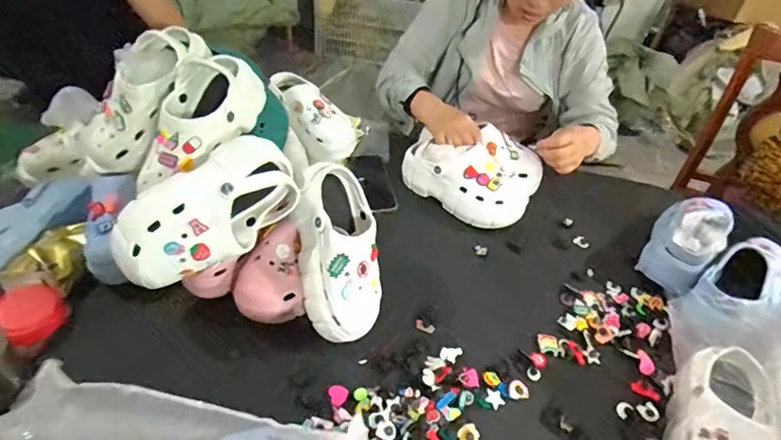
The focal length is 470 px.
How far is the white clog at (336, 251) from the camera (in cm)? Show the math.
Endpoints: (323, 162), (353, 341)
True size ≈ 25.8 cm
Apparent size = sqrt((353 - 323)^2 + (341 - 162)^2) = 181 px
Depth = focal length * true size / apparent size = 470 * 25.8 / 181 = 67.0 cm
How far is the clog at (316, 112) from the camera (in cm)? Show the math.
Endpoints: (290, 72), (339, 163)
True size ≈ 21.2 cm
Apparent size = sqrt((339 - 290)^2 + (163 - 72)^2) = 103 px
Depth = focal length * true size / apparent size = 470 * 21.2 / 103 = 96.7 cm
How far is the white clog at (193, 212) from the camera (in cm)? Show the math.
Endpoints: (118, 268), (291, 166)
True size ≈ 27.6 cm
Apparent size = sqrt((291 - 118)^2 + (268 - 166)^2) = 201 px
Depth = focal length * true size / apparent size = 470 * 27.6 / 201 = 64.5 cm
